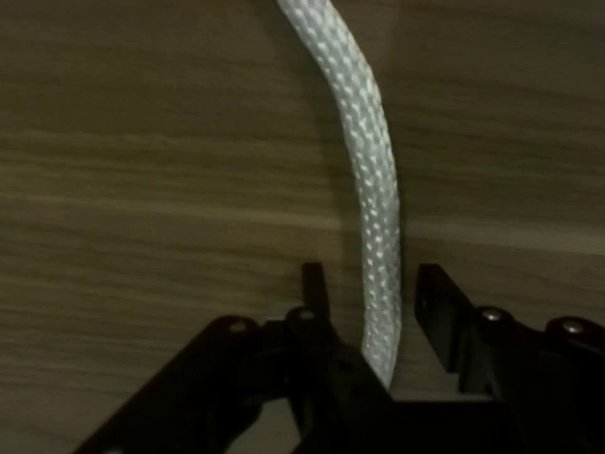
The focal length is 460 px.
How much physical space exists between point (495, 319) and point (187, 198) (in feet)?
0.338

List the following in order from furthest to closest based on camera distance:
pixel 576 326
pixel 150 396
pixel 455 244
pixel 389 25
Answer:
pixel 455 244 → pixel 389 25 → pixel 576 326 → pixel 150 396

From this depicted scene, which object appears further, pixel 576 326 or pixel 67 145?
pixel 67 145

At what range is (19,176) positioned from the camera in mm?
152

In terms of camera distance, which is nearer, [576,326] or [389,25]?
[576,326]

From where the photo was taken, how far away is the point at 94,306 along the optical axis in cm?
16.6

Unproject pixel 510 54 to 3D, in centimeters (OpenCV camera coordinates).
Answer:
(6.8, -5.6, 15.3)

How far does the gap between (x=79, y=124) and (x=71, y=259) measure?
0.047 meters

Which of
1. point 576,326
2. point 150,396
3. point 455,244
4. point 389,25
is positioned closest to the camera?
point 150,396

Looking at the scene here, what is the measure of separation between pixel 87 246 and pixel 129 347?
42mm

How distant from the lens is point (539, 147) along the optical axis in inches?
6.40

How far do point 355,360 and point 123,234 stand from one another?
0.099 meters

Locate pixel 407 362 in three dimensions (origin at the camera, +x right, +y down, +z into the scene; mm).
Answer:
(41, 53, 183)

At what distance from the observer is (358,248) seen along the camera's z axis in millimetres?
167

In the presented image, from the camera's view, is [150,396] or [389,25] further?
[389,25]

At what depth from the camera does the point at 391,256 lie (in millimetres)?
160

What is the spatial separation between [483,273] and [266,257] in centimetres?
8.1

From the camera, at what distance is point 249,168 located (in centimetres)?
15.7

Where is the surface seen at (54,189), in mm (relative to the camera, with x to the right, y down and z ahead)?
(-84, -13, 154)

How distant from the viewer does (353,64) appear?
0.142 m

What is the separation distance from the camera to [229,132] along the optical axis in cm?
15.3

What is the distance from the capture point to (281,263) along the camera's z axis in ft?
0.548

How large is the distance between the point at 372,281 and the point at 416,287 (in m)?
0.021
